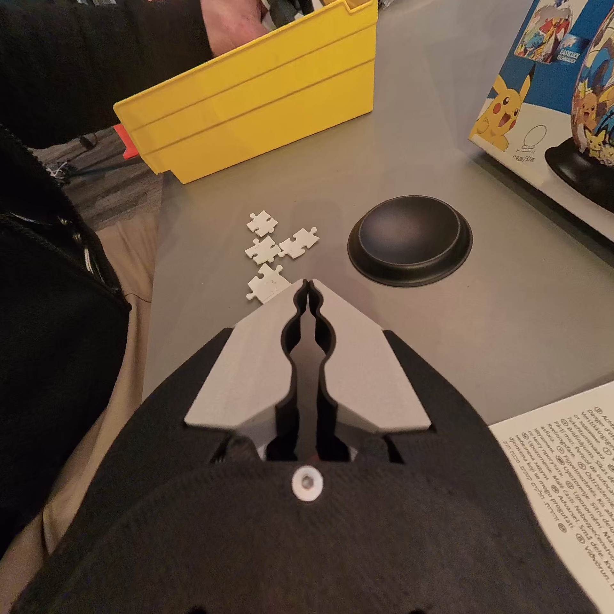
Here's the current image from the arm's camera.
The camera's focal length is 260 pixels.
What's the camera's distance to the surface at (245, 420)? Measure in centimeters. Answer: Maybe 6.5 cm.
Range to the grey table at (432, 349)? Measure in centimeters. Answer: Depth: 15.8 cm.
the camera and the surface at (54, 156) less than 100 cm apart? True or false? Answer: False
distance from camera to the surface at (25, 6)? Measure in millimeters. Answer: I'd estimate 268 mm.
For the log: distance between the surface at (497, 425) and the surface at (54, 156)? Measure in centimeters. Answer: Straight line: 429.9 cm.
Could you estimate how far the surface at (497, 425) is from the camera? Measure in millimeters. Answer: Roughly 131 mm.
